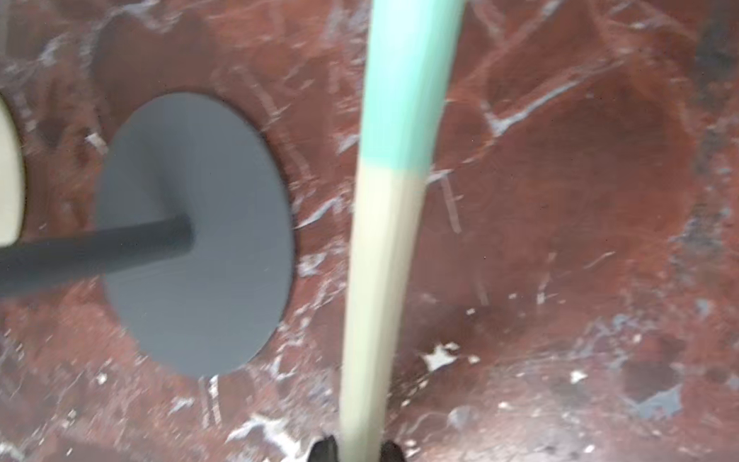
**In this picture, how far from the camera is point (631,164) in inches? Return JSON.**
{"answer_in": 6.5}

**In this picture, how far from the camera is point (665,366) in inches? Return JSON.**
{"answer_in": 6.7}

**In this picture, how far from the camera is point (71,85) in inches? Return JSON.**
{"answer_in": 11.0}

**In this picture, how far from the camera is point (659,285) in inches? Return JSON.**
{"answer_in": 6.6}

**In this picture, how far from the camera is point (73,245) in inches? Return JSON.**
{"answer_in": 7.5}

